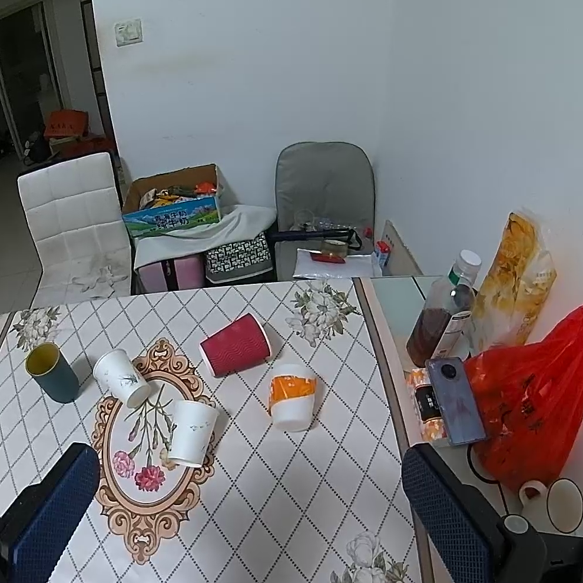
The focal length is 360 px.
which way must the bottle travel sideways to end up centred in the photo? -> Left
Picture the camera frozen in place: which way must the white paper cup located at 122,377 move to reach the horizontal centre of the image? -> Right
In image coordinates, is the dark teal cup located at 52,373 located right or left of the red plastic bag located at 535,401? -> Left
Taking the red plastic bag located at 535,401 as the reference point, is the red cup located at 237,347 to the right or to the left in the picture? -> Left
